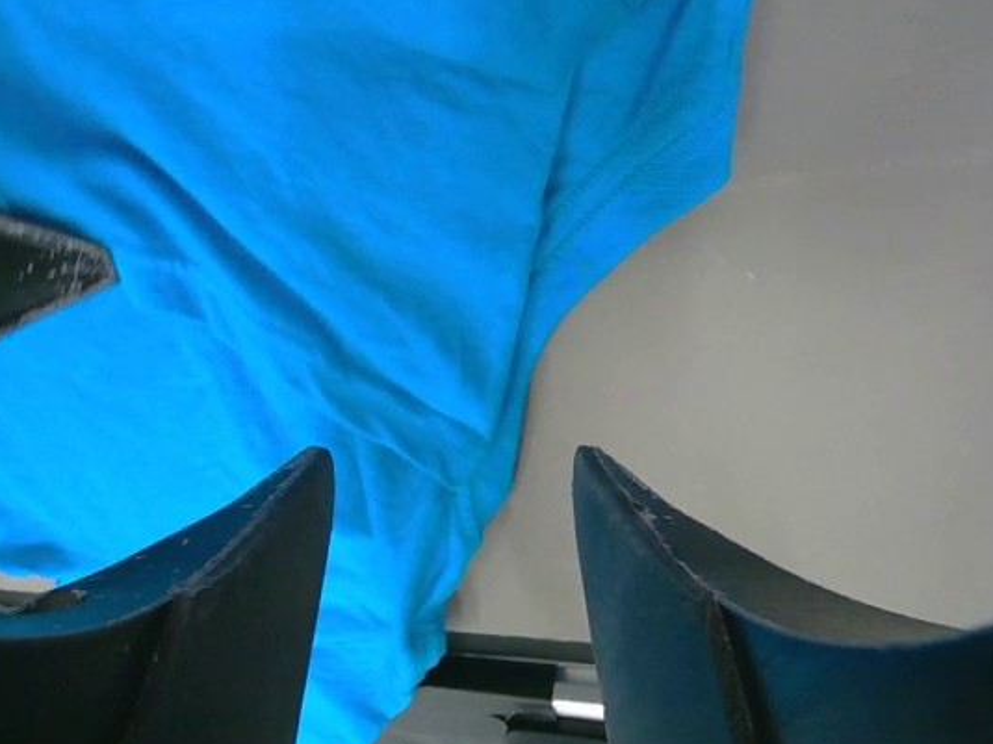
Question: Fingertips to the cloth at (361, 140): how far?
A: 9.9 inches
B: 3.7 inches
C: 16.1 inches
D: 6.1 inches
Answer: B

